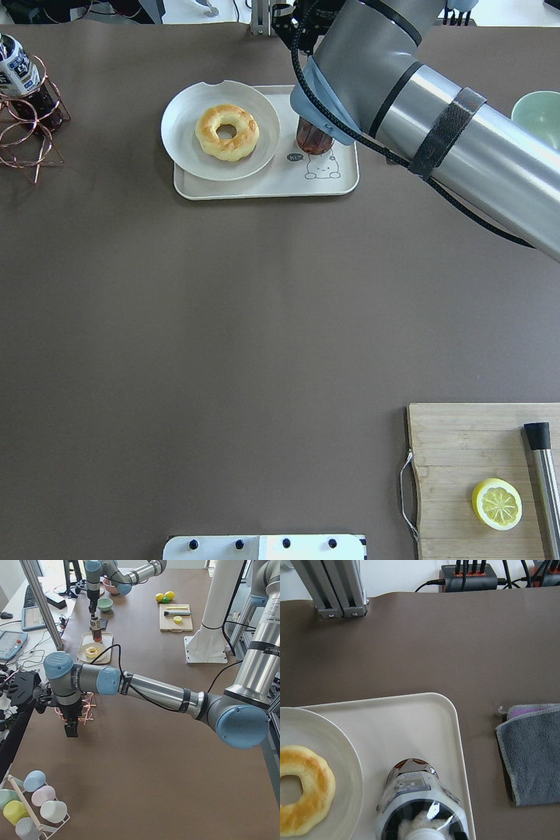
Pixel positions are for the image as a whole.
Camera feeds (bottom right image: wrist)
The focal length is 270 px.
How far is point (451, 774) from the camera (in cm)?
35.0
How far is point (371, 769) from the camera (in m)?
0.35
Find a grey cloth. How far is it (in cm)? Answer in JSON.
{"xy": [547, 749], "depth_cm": 35.0}
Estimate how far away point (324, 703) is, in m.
0.37
